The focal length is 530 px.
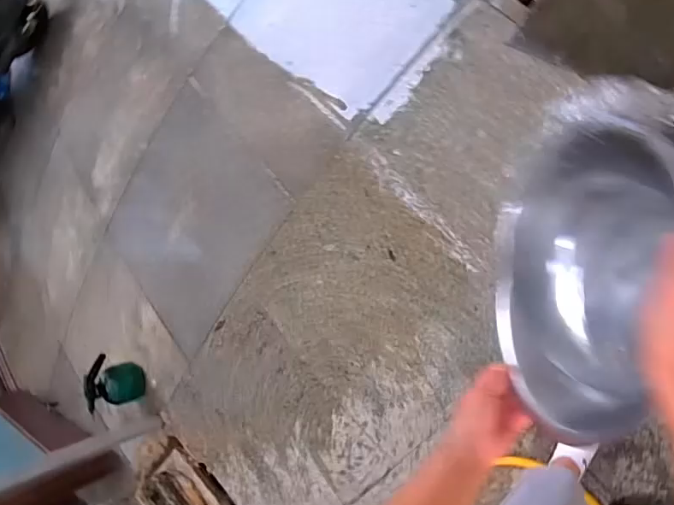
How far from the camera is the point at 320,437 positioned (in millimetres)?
1261

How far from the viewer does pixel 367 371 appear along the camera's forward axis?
1186 millimetres

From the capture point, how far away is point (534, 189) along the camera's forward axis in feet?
1.899

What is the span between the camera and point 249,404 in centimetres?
137.6

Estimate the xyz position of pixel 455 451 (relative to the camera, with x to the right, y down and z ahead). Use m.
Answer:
(0.111, 0.194, 0.477)

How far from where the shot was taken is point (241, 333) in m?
1.381

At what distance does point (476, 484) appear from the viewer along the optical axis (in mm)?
475

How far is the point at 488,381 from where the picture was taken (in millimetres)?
567

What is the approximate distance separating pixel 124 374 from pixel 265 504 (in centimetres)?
60.3

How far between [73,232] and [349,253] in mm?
1266

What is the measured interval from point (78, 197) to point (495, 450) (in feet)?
6.089

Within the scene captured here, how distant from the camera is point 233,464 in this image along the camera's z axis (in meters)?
1.432

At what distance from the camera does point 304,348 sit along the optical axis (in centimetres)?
127.9

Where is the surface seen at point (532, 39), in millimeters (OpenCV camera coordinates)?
(377, -457, 980)

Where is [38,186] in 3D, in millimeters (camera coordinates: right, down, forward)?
(-1429, -349, 2182)
